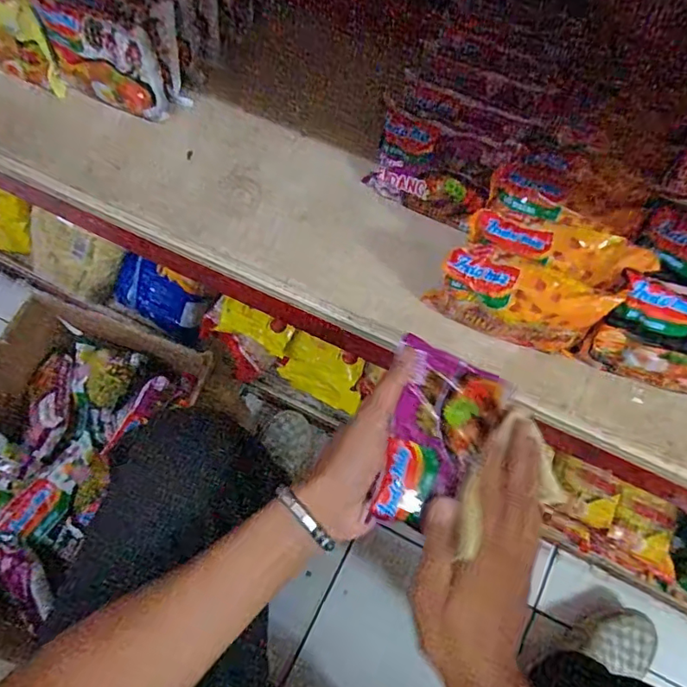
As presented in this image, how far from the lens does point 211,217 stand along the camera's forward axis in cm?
55.4

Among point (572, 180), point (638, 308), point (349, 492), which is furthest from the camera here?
point (572, 180)

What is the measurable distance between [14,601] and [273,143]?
1.952ft

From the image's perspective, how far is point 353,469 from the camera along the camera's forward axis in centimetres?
36.8

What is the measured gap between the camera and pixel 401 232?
1.816 ft

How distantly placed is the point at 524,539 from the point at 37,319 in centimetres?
67.0

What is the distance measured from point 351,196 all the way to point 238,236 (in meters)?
0.13

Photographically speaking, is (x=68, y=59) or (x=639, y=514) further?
(x=639, y=514)

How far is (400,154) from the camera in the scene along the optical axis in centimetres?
50.9

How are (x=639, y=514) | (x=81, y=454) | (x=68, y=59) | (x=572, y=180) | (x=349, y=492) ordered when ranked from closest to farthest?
(x=349, y=492) → (x=572, y=180) → (x=68, y=59) → (x=81, y=454) → (x=639, y=514)

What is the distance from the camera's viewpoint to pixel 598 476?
741mm

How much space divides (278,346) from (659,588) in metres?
0.66

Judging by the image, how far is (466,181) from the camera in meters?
0.50

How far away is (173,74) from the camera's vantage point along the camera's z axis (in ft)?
1.97

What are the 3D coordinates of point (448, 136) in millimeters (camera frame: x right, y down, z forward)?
(96, -190, 486)

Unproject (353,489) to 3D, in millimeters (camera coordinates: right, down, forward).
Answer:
(7, 103, 370)

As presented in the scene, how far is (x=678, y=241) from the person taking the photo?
16.73 inches

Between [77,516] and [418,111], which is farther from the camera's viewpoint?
[77,516]

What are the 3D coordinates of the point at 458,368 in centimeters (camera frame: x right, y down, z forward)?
(8.8, 1.9, 40.2)

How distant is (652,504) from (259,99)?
0.76 meters

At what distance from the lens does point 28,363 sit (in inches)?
28.68

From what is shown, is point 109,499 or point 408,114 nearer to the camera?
point 408,114

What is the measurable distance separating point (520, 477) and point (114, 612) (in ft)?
0.94
